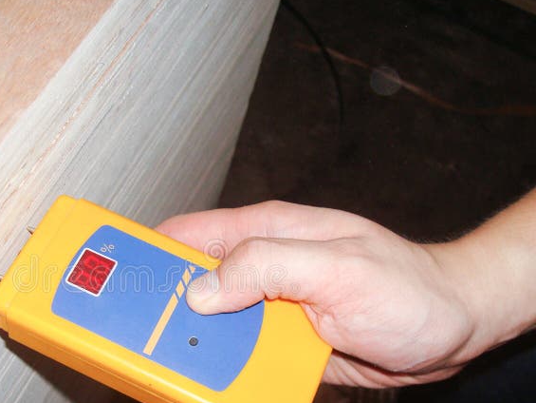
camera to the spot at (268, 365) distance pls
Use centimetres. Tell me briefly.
It's roughly 33.7 cm from the lens.
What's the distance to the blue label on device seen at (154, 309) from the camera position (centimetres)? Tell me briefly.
That's 33.5 cm.
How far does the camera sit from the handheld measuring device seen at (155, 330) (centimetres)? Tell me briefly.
Approximately 33.1 cm.
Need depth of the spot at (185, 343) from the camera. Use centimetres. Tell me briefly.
33.4 cm from the camera.
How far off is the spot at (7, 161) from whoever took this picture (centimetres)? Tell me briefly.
About 28.6 cm from the camera.
